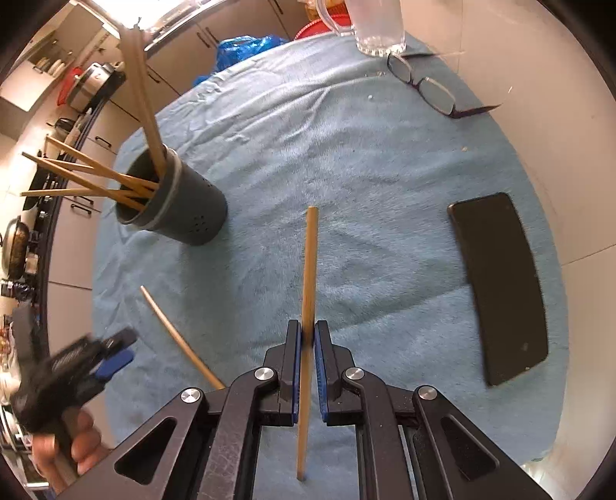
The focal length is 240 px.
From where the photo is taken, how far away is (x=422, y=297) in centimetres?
17.4

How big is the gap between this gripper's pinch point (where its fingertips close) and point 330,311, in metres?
0.07

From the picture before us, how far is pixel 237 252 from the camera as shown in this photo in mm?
235

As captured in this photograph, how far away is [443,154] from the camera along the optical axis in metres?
0.19

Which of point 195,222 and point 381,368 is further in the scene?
point 195,222

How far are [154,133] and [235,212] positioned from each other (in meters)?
0.13

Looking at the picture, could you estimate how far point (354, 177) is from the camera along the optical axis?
0.694 ft

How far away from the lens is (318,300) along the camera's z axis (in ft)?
0.66

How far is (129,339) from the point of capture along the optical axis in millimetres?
193

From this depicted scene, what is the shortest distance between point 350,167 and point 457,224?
0.11 m

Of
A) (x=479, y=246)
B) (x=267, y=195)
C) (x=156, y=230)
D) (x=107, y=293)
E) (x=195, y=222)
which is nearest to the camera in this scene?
(x=479, y=246)

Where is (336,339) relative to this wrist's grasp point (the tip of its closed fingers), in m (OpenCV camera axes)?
(0.026, 0.024, 0.060)

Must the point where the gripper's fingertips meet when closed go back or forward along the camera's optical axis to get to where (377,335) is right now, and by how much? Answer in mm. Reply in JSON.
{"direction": "forward", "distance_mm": 50}

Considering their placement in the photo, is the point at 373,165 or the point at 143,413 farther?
the point at 143,413

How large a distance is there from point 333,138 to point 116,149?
4.681 ft

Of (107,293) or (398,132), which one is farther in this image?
(107,293)

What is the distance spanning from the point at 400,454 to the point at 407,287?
6.14 inches

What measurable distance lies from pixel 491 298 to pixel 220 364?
0.854 feet

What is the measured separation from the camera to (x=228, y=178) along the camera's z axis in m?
0.26

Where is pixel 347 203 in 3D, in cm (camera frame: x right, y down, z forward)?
(3.9, -5.7, 20.9)

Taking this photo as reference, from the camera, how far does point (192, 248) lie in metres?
0.26

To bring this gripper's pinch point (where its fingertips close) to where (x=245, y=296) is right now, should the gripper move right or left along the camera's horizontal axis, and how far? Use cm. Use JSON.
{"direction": "left", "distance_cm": 5.8}

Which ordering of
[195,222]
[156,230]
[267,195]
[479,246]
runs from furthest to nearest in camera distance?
1. [267,195]
2. [195,222]
3. [156,230]
4. [479,246]

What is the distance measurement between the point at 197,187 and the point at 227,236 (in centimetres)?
6.4

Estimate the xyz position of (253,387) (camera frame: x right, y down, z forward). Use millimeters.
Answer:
(-16, 38, 67)

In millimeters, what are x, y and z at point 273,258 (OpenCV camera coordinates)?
(-29, -7, 221)

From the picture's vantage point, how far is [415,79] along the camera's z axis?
196mm
